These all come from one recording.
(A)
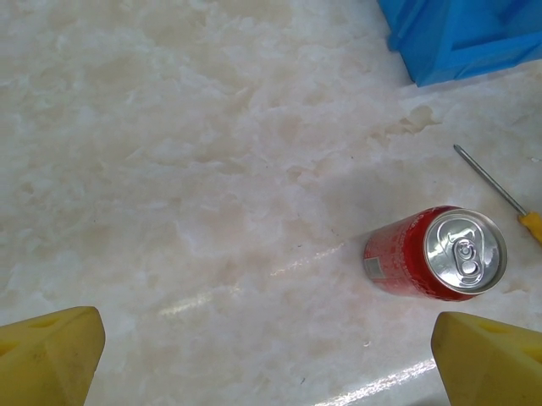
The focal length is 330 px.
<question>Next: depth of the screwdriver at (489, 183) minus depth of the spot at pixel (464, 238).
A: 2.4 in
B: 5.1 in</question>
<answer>B</answer>
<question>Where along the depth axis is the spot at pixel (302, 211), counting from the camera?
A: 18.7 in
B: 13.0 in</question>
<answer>B</answer>
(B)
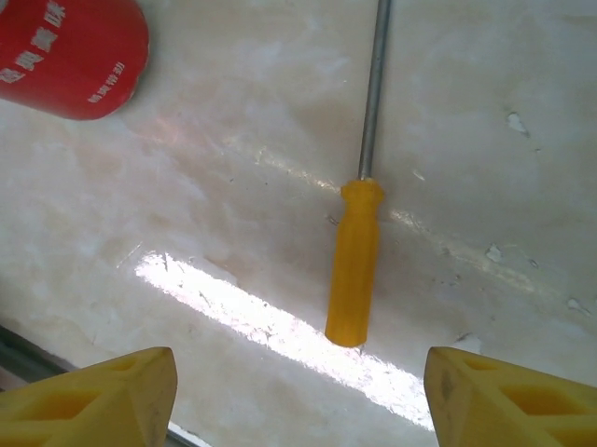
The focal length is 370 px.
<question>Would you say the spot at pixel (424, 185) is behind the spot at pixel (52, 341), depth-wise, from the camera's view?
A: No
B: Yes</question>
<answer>A</answer>
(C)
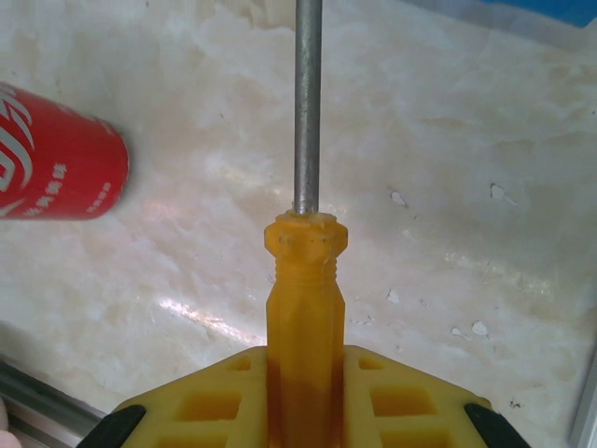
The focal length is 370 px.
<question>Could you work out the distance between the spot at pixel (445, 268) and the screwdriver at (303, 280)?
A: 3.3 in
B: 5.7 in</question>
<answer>B</answer>
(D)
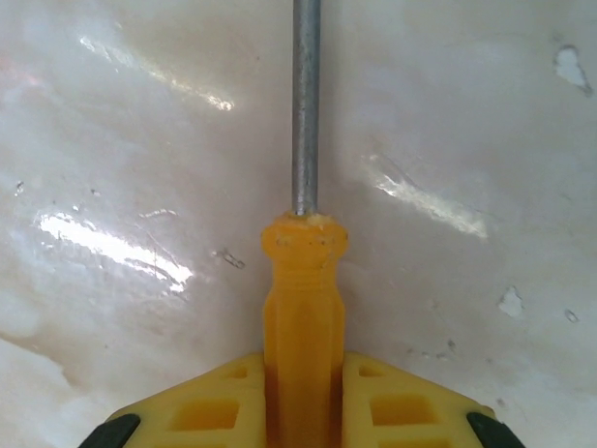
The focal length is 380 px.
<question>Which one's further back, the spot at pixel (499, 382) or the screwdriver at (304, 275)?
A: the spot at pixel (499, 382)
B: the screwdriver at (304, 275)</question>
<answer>A</answer>
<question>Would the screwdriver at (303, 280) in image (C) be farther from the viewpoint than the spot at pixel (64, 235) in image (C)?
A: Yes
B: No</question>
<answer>B</answer>
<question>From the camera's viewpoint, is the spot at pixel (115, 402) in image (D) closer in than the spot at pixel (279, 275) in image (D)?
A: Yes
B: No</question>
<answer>B</answer>
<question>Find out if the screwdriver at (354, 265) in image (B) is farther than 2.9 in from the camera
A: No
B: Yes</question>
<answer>B</answer>
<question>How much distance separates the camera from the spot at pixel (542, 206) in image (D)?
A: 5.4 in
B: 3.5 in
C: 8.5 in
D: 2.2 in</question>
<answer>B</answer>
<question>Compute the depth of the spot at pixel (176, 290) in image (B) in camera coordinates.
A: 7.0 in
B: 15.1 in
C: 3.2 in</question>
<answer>A</answer>
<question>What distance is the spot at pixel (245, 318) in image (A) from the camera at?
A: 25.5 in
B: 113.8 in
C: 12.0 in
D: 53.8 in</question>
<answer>C</answer>
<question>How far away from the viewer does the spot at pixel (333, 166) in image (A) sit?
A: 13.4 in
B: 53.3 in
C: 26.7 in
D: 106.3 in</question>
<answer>A</answer>
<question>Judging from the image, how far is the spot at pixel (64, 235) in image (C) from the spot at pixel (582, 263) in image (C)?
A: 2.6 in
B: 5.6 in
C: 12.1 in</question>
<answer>C</answer>
